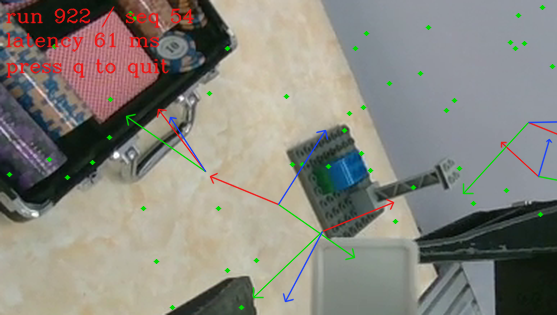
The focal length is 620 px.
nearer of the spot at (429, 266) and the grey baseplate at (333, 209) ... the grey baseplate at (333, 209)
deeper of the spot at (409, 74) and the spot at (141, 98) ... the spot at (409, 74)
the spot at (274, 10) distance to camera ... 0.802 metres
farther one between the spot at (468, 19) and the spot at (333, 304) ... the spot at (468, 19)
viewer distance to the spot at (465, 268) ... 0.956 metres
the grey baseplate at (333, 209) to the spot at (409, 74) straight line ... 0.287 metres
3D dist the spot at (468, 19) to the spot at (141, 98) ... 0.492 metres
